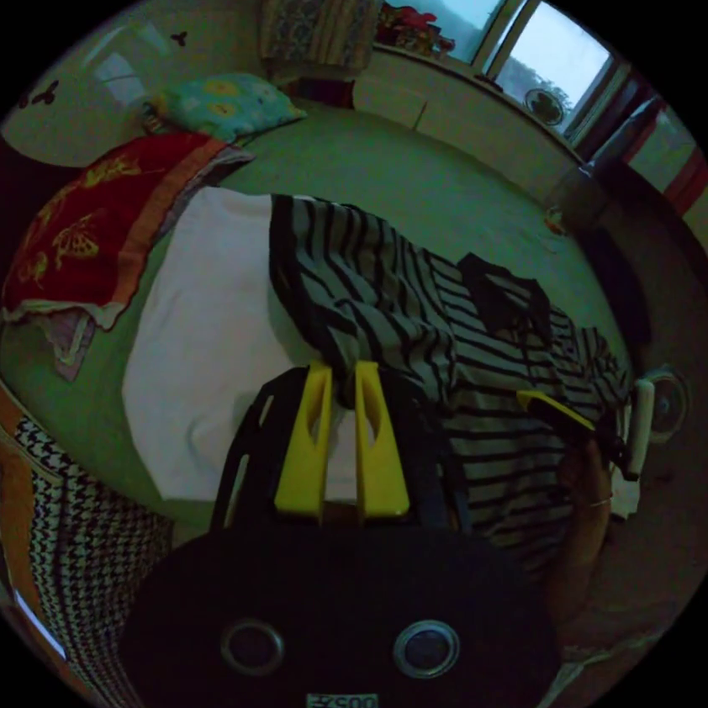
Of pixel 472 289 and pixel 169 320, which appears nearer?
pixel 169 320

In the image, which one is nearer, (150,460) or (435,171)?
(150,460)

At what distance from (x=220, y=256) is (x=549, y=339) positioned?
0.822m

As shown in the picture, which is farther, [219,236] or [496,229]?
[496,229]

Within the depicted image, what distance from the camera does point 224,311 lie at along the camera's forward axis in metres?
0.273

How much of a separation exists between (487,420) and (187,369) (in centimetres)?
53.0

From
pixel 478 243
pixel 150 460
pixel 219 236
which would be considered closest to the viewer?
pixel 150 460

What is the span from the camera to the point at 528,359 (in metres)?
0.530

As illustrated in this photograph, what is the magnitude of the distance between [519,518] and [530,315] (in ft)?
1.752

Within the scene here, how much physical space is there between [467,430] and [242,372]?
1.353 feet

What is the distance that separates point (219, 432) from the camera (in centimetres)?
24.5

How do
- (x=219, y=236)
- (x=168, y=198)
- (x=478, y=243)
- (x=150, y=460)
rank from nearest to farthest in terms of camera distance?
(x=150, y=460)
(x=219, y=236)
(x=168, y=198)
(x=478, y=243)

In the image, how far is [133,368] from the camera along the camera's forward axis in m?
0.215

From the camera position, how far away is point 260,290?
296 mm

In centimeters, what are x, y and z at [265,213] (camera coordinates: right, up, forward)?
(-13.8, 22.6, 32.8)

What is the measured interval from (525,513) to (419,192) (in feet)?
3.249

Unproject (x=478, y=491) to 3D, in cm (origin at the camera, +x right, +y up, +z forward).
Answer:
(24.7, -26.2, 37.8)

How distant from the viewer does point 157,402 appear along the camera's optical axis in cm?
21.8

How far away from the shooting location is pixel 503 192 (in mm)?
1059

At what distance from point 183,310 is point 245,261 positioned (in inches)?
4.18

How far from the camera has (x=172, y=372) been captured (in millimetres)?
234

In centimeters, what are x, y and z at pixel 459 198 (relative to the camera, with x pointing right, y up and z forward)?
(42.6, 63.8, 80.0)

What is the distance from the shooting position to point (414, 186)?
73.3 cm
